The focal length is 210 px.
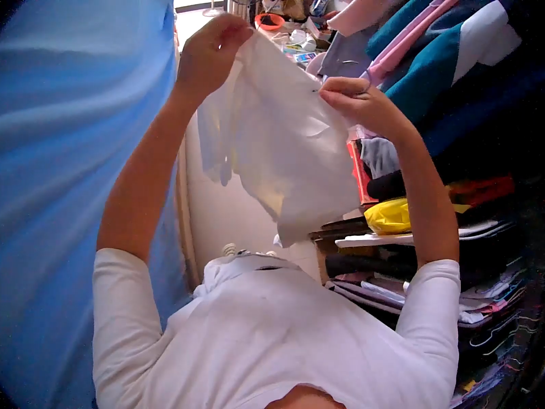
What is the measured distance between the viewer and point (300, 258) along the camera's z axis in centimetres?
123.5

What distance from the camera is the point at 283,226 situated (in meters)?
0.657

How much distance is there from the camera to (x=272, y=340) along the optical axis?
0.599 ft

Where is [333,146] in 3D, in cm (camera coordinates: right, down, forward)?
(9.0, -8.5, 29.4)

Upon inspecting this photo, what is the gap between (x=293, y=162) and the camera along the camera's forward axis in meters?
0.386

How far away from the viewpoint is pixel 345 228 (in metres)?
1.090

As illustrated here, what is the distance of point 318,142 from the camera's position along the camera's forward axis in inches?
11.73

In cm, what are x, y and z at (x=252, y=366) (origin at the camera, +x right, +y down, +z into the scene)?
(-1.8, 14.7, 14.8)

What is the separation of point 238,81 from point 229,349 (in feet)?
1.089

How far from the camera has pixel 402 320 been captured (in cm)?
21.6

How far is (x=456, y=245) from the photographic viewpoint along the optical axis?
212 millimetres

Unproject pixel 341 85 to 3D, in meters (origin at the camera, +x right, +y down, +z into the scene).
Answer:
(0.084, -0.144, 0.214)

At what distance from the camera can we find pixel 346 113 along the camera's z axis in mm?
238
